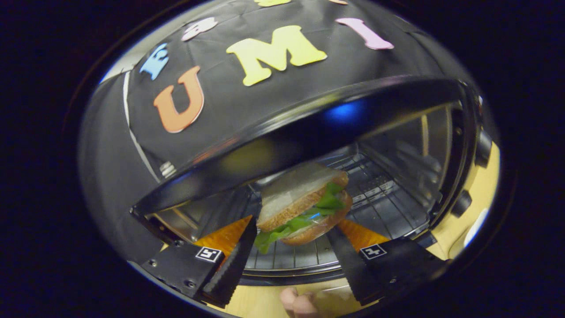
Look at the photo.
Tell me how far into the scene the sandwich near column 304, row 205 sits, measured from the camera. 114 millimetres.
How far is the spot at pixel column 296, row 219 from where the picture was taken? 112 millimetres.
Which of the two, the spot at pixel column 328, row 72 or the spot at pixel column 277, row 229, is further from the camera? The spot at pixel column 328, row 72.
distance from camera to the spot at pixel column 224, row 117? 479 millimetres.
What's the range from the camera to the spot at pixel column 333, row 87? 457 millimetres.
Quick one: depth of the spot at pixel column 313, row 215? 110 millimetres.
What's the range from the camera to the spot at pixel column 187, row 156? 499 millimetres.
